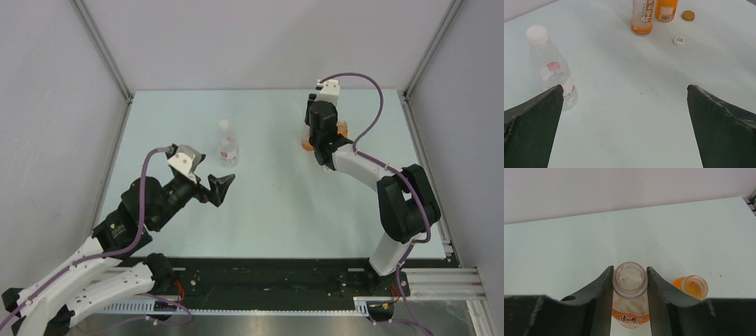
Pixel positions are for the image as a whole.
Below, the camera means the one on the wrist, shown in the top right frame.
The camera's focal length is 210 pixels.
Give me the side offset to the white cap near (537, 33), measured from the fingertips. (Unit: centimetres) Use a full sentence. Compared with the fingertips, the white cap near (537, 33) sits off to the side by 13.5 centimetres to the left.
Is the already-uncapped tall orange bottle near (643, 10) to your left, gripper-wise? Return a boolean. False
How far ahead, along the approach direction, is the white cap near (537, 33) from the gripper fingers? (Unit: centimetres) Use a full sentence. The fingertips would draw level with the white cap near (537, 33) after a forward move of 16.2 centimetres.
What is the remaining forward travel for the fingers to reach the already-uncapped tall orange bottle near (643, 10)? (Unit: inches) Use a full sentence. Along the gripper's pointing direction, the already-uncapped tall orange bottle near (643, 10) lies ahead of the fingertips by 14.7 inches.
